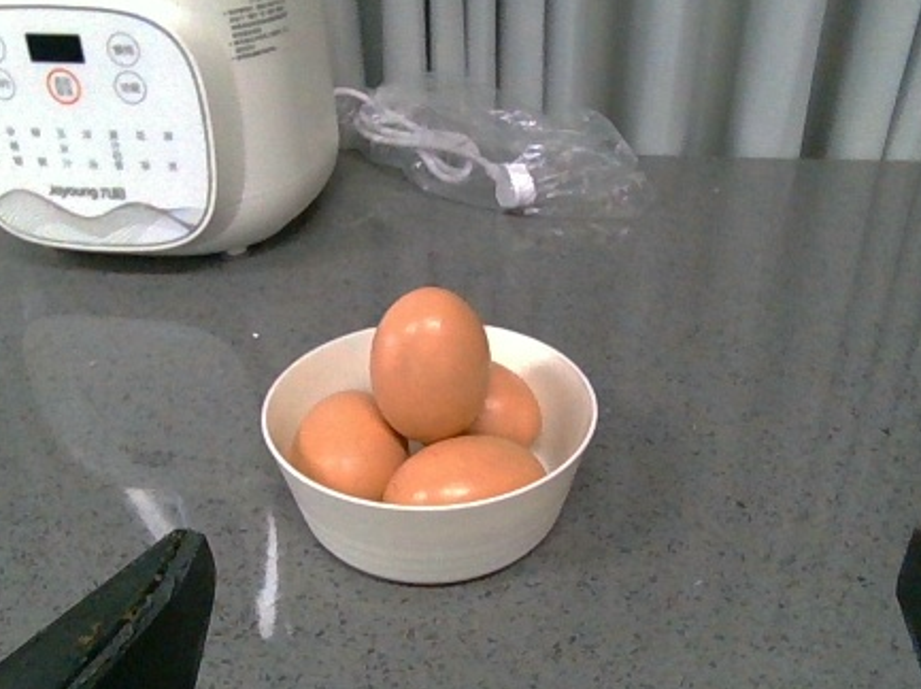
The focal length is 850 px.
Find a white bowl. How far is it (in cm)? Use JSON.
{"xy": [396, 543], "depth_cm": 27.0}
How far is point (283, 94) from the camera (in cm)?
48.8
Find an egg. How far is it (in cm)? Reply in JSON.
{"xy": [430, 347], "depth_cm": 28.2}
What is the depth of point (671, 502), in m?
0.330
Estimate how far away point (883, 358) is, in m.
0.426
